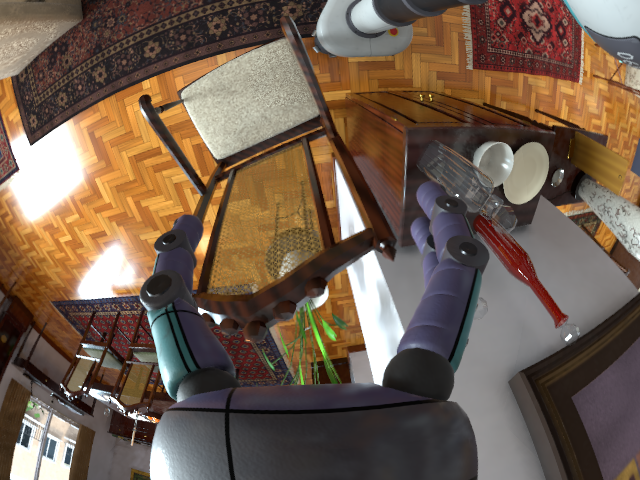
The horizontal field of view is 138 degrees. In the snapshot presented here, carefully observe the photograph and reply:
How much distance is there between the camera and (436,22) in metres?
0.989

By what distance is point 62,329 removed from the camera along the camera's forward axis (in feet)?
7.492

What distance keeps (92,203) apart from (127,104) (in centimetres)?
79.8

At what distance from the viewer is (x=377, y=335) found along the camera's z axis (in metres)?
0.849

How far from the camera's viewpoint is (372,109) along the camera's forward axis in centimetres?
78.8

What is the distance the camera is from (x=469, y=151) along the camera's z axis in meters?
0.561

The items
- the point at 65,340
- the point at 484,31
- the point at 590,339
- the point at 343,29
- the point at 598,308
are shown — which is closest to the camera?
the point at 590,339

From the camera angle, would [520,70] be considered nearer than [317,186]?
No

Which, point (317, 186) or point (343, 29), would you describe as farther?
point (343, 29)

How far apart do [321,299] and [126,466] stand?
17.995ft

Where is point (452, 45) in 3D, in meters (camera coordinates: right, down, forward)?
(0.732, -1.074, 1.067)

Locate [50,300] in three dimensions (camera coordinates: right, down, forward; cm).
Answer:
(-320.4, 71.9, 194.0)

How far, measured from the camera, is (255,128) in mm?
847

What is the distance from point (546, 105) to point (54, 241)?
410.8 cm

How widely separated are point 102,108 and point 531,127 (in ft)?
6.627

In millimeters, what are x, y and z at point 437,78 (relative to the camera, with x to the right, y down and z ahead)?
(652, -897, 1190)

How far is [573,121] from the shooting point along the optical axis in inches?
51.47

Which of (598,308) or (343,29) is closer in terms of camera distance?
(598,308)

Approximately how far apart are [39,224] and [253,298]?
2.577 meters

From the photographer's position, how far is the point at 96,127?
1110mm

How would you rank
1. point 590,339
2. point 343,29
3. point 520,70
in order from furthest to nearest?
point 520,70 → point 343,29 → point 590,339

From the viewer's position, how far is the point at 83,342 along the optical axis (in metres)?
1.751

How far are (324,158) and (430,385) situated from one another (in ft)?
4.890
